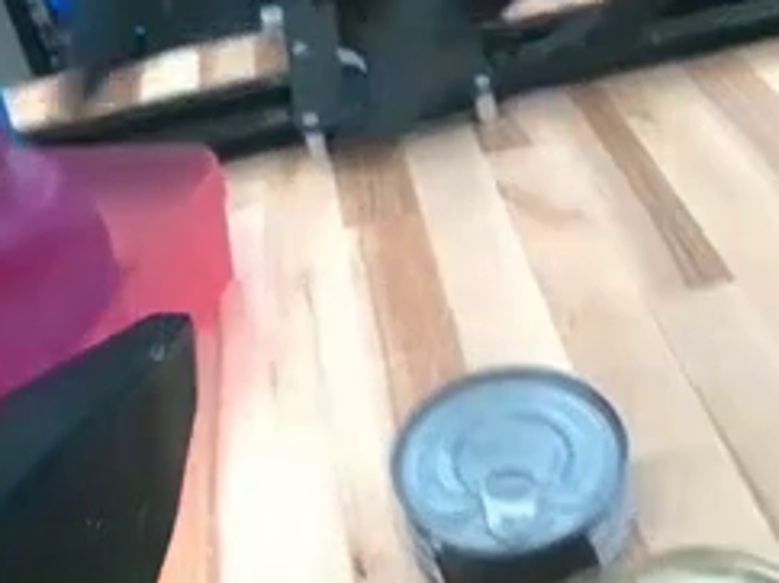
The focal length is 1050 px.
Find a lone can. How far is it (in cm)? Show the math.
Position in the image: (510, 475)
Edge pixels: (405, 524), (626, 435)
Size in the image = √((626 − 405)² + (524 − 435)²) = 238 px
True size ≈ 8.4 cm
Depth = focal length × true size / size in the image = 1050 × 8.4 / 238 = 37.1 cm
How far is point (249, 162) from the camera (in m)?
0.643
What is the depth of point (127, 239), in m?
0.505
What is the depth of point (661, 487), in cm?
39.1
